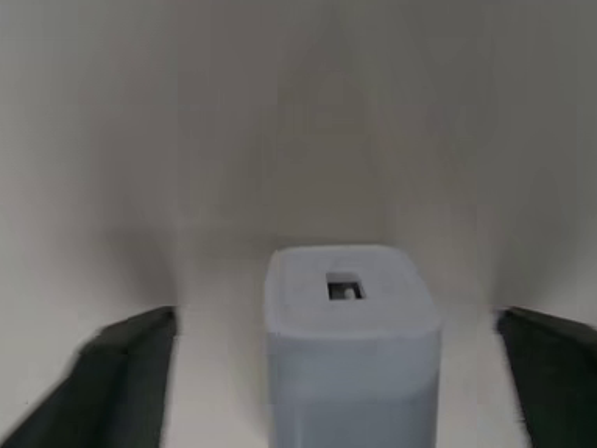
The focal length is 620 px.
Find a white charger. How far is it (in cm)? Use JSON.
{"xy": [351, 436], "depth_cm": 8.1}
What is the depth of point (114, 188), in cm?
9.8
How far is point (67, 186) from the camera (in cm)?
9.8
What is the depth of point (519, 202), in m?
0.098
